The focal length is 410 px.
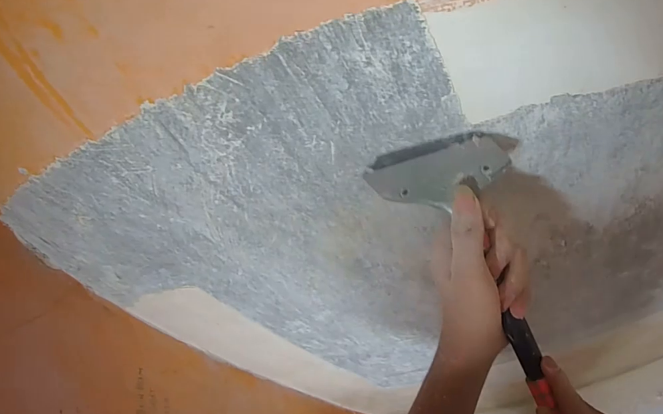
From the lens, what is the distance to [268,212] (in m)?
0.360

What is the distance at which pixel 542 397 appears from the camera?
0.906 feet

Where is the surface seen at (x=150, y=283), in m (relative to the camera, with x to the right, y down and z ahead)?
(-0.229, 0.094, 0.471)

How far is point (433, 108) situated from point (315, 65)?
8.6cm

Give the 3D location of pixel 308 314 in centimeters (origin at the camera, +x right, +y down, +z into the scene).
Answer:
(-3.4, 14.2, 53.8)

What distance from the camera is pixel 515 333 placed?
0.918 ft

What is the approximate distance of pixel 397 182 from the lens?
298 millimetres

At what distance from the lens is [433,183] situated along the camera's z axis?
29.1 centimetres

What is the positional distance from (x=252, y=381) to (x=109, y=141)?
0.645m

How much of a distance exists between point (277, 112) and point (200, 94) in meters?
0.055

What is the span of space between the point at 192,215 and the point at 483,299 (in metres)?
0.256

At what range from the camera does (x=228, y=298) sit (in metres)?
0.498

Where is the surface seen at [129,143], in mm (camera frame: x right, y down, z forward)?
(-160, -45, 291)

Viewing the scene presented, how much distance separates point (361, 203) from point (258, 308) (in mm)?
250

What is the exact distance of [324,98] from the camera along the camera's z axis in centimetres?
26.3

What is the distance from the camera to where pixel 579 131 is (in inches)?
11.03

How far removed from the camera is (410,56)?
0.236 meters

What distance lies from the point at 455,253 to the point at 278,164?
5.75 inches
